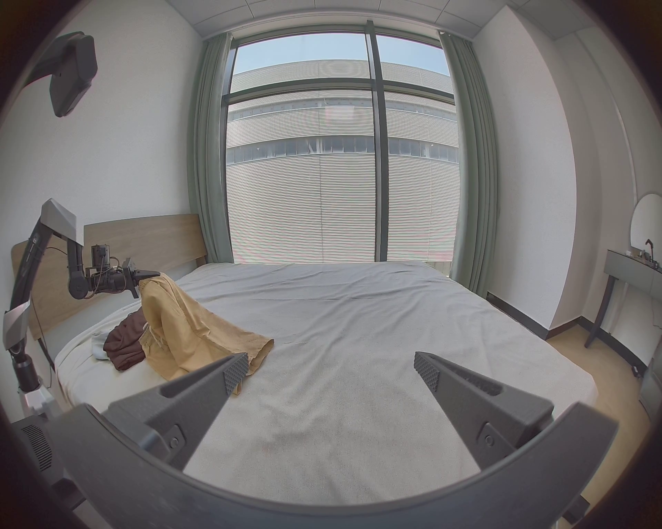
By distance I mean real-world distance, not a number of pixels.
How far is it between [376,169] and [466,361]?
149.4cm

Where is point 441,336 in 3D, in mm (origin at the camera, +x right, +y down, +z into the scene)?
(367, 240, 508)

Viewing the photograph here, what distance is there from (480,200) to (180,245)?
255.3cm

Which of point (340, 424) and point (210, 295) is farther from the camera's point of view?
point (210, 295)

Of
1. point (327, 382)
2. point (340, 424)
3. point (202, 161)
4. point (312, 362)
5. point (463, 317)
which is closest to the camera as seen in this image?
point (340, 424)

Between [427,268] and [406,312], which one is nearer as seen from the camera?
[406,312]

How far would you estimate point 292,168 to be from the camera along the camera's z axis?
4.711 feet

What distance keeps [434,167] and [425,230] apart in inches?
22.70

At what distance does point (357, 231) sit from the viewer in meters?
1.582

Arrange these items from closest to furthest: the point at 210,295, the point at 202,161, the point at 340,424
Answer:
the point at 340,424 → the point at 210,295 → the point at 202,161

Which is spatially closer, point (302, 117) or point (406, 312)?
point (406, 312)

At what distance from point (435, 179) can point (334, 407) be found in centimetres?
173.3

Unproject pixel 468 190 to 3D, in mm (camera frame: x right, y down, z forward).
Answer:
(1183, -632, 1227)

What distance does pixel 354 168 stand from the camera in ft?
4.730

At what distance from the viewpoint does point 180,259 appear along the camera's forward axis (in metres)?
1.152

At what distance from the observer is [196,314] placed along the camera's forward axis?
47.3 cm

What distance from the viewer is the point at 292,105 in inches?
50.50

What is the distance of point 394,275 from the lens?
1133mm

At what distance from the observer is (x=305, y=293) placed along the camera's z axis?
88.9 centimetres

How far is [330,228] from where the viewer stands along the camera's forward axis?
157.2 centimetres

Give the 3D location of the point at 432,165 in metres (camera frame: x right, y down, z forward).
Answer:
(0.897, -0.872, 1.315)

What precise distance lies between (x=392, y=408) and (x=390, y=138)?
173.2cm

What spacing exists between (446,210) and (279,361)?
1.699 metres
